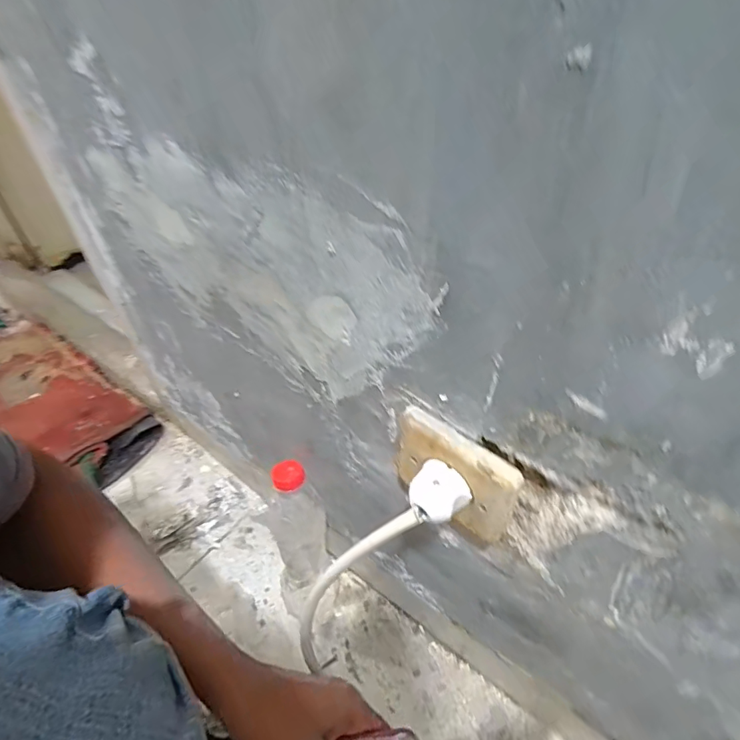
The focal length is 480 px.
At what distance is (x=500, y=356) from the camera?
0.23 metres

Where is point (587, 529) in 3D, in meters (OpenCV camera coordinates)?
(0.120, 0.088, 0.266)

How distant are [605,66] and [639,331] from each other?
0.288ft

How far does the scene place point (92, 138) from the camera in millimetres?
365

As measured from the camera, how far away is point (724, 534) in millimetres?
207

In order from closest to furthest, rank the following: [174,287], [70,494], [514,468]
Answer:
[514,468] < [70,494] < [174,287]

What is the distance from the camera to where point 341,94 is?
0.20m

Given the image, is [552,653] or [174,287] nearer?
[552,653]

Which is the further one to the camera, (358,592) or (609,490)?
(358,592)

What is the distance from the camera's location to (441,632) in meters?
0.56

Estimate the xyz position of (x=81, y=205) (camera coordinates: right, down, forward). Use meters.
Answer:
(-0.279, -0.159, 0.467)

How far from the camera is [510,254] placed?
193 mm

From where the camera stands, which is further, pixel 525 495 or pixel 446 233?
pixel 525 495

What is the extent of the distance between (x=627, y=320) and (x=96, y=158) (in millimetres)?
415

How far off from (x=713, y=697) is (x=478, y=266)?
0.28m

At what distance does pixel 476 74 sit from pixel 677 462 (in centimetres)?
17.0

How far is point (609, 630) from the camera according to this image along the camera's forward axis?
305mm

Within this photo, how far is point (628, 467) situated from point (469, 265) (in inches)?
4.59

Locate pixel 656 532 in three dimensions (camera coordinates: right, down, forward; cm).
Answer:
(13.8, 7.9, 23.4)

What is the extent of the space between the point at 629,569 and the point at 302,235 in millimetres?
254

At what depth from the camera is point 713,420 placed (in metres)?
0.18

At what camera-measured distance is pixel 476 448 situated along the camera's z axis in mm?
274

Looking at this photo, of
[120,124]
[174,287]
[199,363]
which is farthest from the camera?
[199,363]
